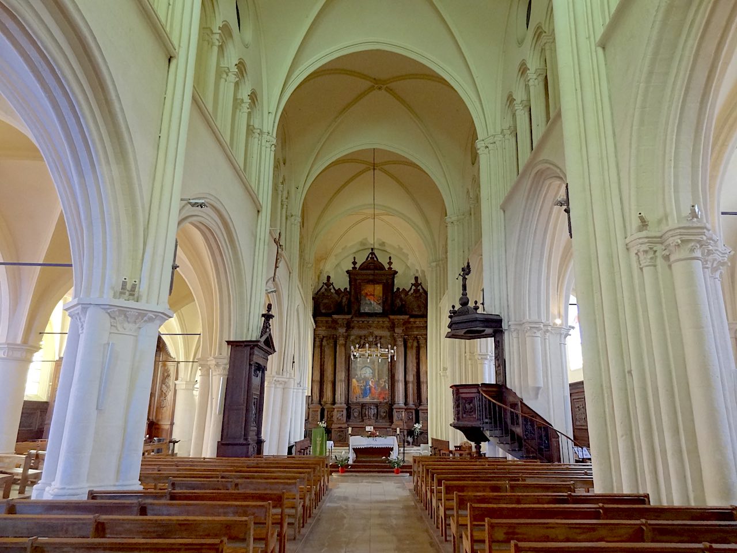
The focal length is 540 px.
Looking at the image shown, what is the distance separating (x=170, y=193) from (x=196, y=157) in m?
2.00

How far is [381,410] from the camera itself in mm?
27422

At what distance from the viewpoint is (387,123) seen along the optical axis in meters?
20.4

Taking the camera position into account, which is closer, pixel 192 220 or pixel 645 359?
pixel 645 359

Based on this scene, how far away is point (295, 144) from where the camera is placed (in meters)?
19.7

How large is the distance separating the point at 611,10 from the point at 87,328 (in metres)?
8.36

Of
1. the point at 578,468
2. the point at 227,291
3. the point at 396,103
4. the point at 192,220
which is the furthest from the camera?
the point at 396,103

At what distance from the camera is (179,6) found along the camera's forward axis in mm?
8703

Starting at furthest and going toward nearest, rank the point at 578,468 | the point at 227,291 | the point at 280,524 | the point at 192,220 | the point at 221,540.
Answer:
the point at 227,291, the point at 192,220, the point at 578,468, the point at 280,524, the point at 221,540

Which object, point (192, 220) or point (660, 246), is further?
point (192, 220)

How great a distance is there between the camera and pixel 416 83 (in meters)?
18.3

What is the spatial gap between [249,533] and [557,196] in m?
10.1

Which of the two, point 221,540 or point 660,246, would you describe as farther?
point 660,246

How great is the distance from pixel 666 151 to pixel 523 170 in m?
5.56

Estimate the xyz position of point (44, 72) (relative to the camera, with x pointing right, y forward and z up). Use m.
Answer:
(-3.67, 6.16, 2.31)

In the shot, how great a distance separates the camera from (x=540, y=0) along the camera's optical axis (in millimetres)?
11719

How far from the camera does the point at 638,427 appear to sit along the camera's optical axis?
245 inches

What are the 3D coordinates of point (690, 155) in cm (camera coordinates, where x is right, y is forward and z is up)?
(388, 654, 145)

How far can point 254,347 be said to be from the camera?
40.2 feet

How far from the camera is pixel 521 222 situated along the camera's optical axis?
12.4m

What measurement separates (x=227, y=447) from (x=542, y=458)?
6487 millimetres

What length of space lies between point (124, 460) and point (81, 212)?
3.22 metres

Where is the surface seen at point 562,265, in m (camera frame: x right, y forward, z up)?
(5.57, 15.60, 0.32)
